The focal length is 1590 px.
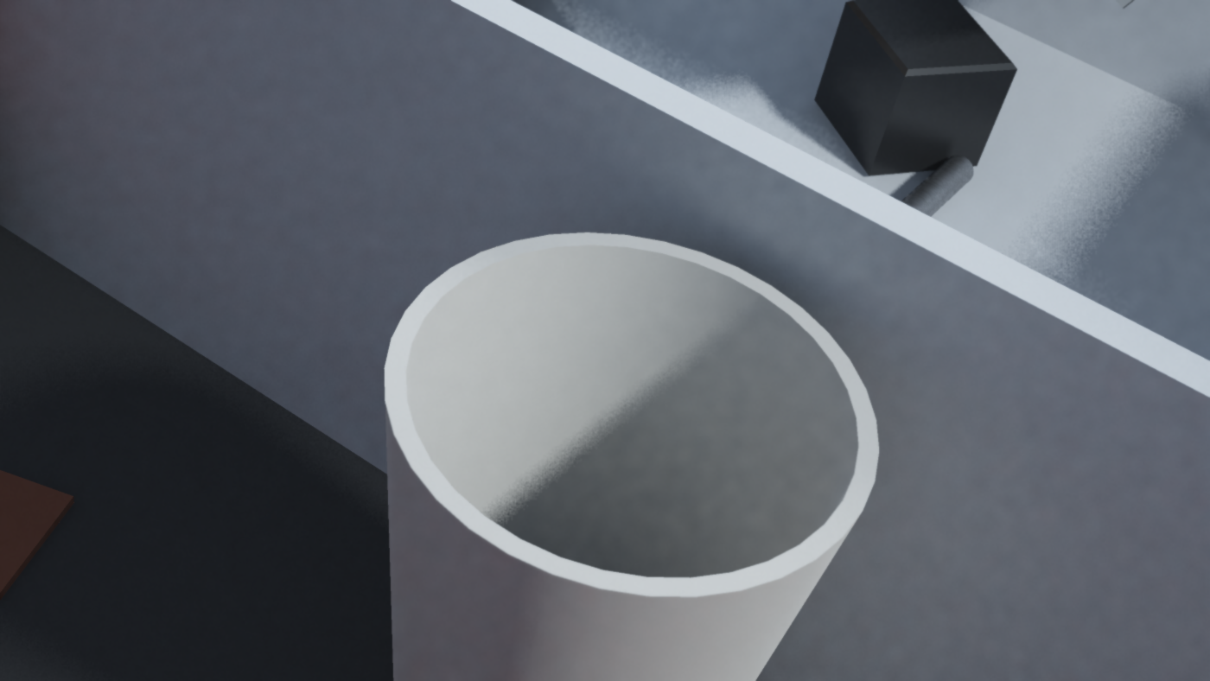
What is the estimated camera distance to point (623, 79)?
257 millimetres

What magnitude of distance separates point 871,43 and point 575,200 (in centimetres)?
19.7

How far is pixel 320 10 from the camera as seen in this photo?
0.283m

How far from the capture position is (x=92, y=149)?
13.54 inches

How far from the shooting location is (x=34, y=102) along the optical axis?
347 millimetres

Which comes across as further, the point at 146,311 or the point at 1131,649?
the point at 146,311

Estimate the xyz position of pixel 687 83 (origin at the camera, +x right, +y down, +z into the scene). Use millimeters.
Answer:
(25, -77, 473)

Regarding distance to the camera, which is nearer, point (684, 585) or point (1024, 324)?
point (684, 585)

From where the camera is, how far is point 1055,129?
491 mm

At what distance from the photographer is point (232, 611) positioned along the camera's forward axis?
0.313m

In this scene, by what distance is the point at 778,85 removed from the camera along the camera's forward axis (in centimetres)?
48.1

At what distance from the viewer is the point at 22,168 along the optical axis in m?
0.363

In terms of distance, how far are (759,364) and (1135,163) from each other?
0.275m

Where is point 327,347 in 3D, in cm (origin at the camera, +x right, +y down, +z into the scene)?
(-5.8, 0.2, 33.4)

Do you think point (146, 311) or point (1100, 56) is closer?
point (146, 311)

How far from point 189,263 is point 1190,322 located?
26.4cm

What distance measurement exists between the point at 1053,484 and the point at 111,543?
0.185 meters
